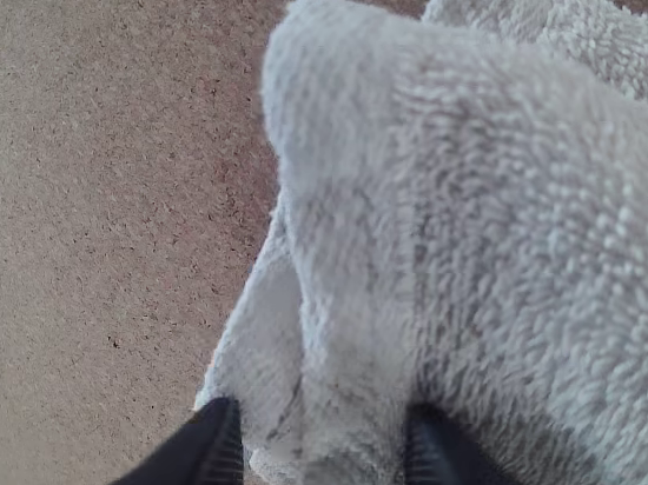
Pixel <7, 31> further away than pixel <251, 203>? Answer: Yes
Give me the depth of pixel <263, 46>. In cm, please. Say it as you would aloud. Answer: Thirteen centimetres
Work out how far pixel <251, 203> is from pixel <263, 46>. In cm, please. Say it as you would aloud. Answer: Three centimetres
